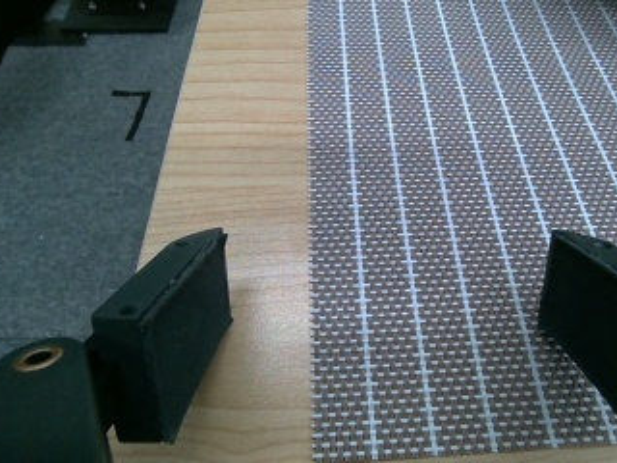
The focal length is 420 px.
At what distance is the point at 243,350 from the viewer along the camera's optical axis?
0.10m

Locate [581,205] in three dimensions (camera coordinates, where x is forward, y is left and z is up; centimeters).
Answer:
(11.1, -7.7, 0.7)

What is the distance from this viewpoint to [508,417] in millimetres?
87

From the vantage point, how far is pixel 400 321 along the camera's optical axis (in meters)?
0.10

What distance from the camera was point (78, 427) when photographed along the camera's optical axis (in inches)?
2.04

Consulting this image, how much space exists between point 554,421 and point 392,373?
3.6 cm

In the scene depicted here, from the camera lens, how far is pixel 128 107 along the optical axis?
1060 mm

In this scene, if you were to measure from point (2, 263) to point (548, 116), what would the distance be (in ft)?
3.28

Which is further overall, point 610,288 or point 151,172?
point 151,172

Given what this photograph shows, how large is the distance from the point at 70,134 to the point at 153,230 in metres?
1.07

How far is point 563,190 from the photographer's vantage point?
113 mm

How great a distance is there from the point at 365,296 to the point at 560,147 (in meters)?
0.08

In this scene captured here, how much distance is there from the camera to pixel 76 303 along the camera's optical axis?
813 millimetres

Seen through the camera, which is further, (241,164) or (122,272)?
(122,272)

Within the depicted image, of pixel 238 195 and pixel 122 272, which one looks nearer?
pixel 238 195

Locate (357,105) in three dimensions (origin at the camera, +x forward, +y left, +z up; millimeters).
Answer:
(135, -16, 41)

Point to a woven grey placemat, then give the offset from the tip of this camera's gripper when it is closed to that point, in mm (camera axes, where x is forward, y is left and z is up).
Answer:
(519, 193), offset (2, -40, 18)

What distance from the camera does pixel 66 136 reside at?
1.02 metres
